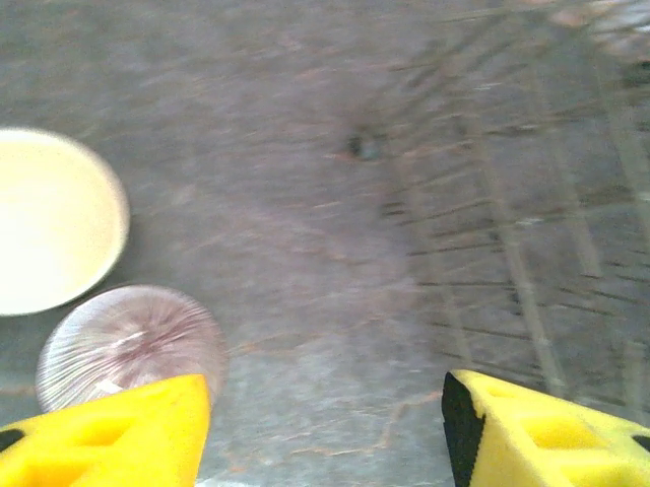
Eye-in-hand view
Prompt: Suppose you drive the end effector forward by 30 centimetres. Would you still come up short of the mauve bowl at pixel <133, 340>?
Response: No

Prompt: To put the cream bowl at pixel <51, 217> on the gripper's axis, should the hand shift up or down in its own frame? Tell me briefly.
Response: Go down.

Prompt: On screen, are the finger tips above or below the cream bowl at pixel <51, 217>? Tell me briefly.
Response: The finger tips appear below the cream bowl at pixel <51, 217> in the shot.

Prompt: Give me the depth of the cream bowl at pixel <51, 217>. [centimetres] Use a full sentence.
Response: Measured from the camera, the cream bowl at pixel <51, 217> is 29.4 centimetres away.

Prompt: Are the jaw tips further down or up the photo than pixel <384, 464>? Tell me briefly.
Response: The jaw tips are further up in the photo.

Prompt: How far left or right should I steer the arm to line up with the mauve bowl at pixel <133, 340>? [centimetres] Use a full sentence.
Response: Measured sideways from the fingers, the position of the mauve bowl at pixel <133, 340> is 14.5 centimetres to the left.

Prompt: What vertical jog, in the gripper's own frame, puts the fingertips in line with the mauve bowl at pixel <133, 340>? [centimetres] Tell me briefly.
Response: Shift 12.4 centimetres down.

